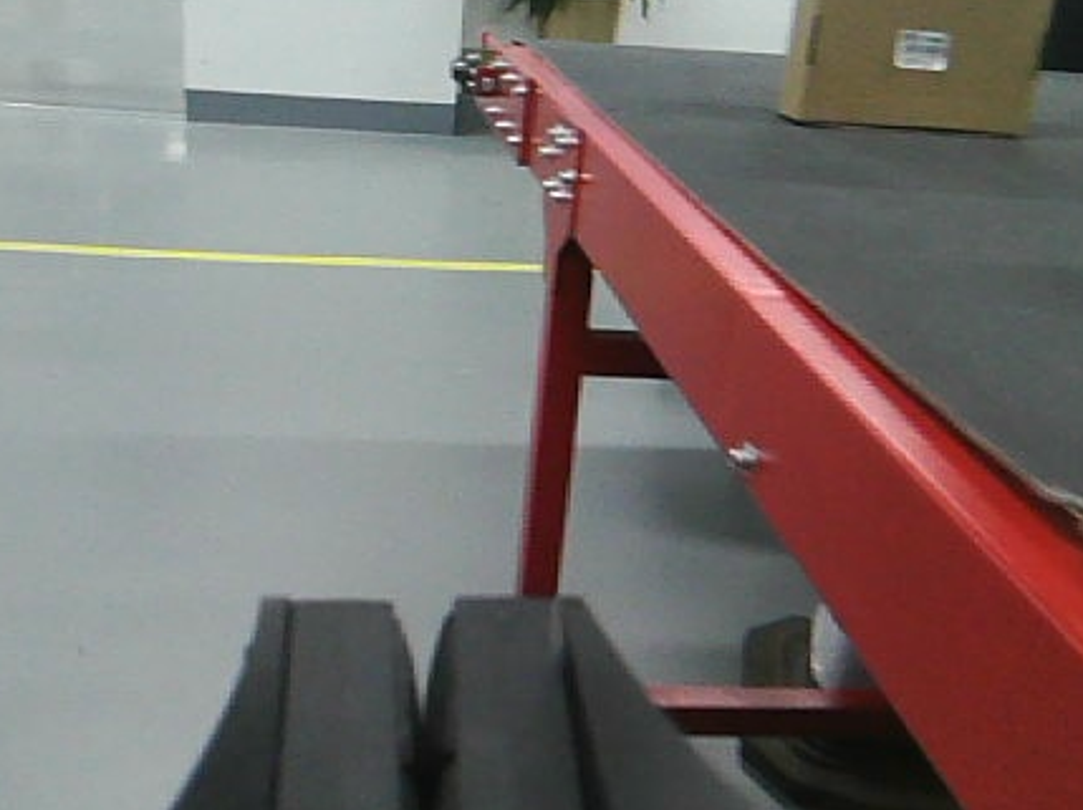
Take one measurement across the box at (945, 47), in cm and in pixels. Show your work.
Actual size ≈ 23.3 cm
Endpoints: (793, 37), (1037, 54)
Size in the image = √((1037 - 793)² + (54 - 37)²) = 245 px
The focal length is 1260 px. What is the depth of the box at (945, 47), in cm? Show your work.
Distance = focal length × actual size / size in the image = 1260 × 23.3 / 245 = 119.8 cm
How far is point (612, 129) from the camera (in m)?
1.144
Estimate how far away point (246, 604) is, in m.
1.724
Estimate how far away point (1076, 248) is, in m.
0.852
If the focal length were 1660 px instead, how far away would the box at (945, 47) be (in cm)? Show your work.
Distance = focal length × actual size / size in the image = 1660 × 23.3 / 245 = 157.9 cm
